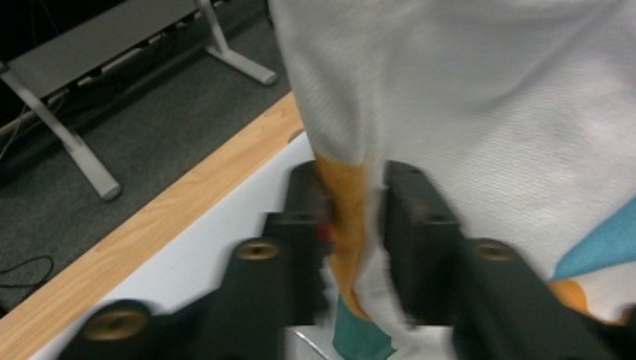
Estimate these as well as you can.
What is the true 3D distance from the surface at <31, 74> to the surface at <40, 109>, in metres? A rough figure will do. 0.12 metres.
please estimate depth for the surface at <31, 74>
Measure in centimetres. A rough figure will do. 130 centimetres.
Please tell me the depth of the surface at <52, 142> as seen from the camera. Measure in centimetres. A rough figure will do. 158 centimetres.
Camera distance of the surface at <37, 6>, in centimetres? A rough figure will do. 138 centimetres.
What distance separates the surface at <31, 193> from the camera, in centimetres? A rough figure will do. 139 centimetres.
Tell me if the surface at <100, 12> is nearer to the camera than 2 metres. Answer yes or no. Yes.
